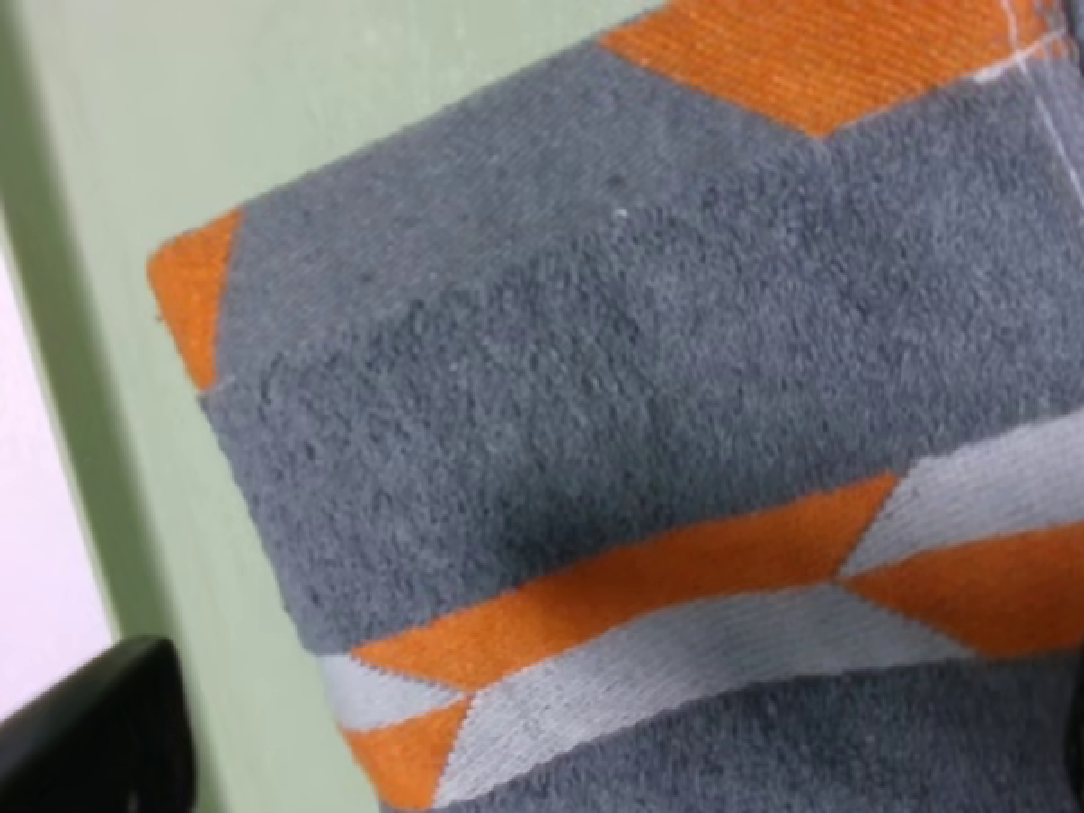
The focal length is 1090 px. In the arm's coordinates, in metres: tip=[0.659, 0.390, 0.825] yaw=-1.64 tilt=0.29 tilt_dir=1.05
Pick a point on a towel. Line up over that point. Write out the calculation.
Towel: pixel (682, 414)
Spot straight below the gripper: (690, 541)
Gap right in the image ≈ -0.002 m
Gap up in the image ≈ 0.022 m
Image right, in the arm's axes = (cos(yaw), sin(yaw)) = (cos(-1.64), sin(-1.64)) = (-0.069, -0.998)
Image up, in the arm's axes = (-sin(yaw), cos(yaw)) = (0.998, -0.069)
Move = gap right × image right + gap up × image up = -0.002 × (-0.069, -0.998) + 0.022 × (0.998, -0.069) = (0.022, 0.000) m
New position = tip + move = (0.659, 0.390) + (0.022, 0.000) = (0.681, 0.390) m
Distance to move = √(0.022² + 0.000²) = 0.022 m
Lined up already (within 0.02 m)? 0.022 ≥ 0.02, so no
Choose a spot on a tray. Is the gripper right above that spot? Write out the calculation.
Tray: pixel (101, 358)
Spot straight below the gripper: (690, 541)
Gap right in the image ≈ -0.131 m
Gap up in the image ≈ 0.017 m
Image right, in the arm's axes = (cos(yaw), sin(yaw)) = (cos(-1.64), sin(-1.64)) = (-0.069, -0.998)
Image up, in the arm's axes = (-sin(yaw), cos(yaw)) = (0.998, -0.069)
Move = gap right × image right + gap up × image up = -0.131 × (-0.069, -0.998) + 0.017 × (0.998, -0.069) = (0.026, 0.130) m
New position = tip + move = (0.659, 0.390) + (0.026, 0.130) = (0.685, 0.520) m
Distance to move = √(0.026² + 0.130²) = 0.133 m
Lined up (within 0.02 m)? 0.133 ≥ 0.02, so no
